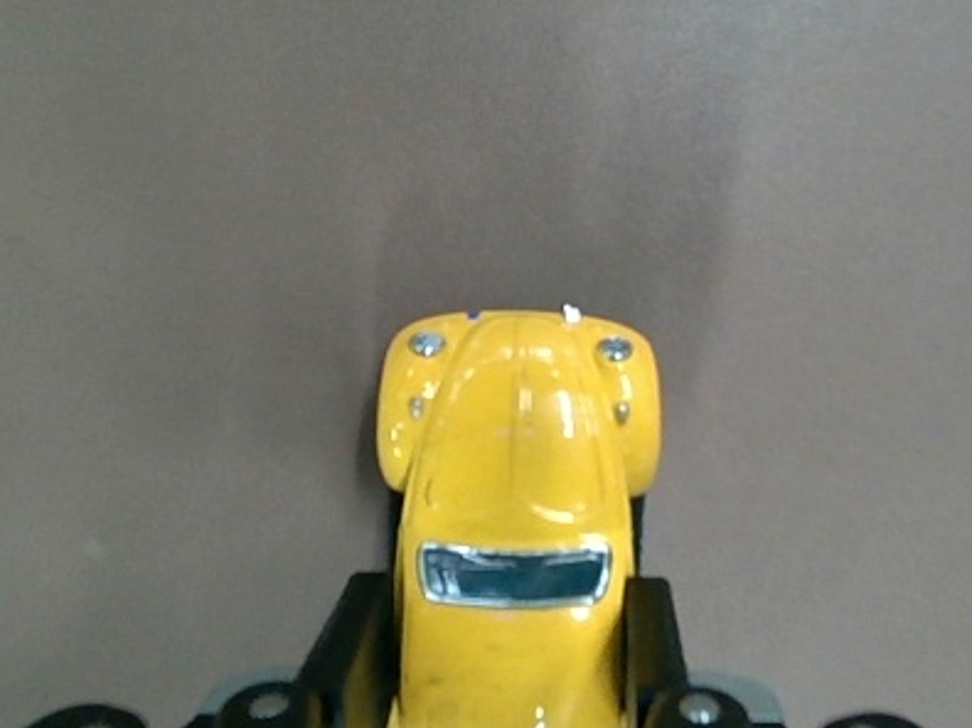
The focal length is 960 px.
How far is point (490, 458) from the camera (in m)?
0.14
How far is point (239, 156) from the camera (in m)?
0.17
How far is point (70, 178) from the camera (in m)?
0.17
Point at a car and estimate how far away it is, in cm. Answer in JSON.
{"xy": [517, 426], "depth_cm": 14.5}
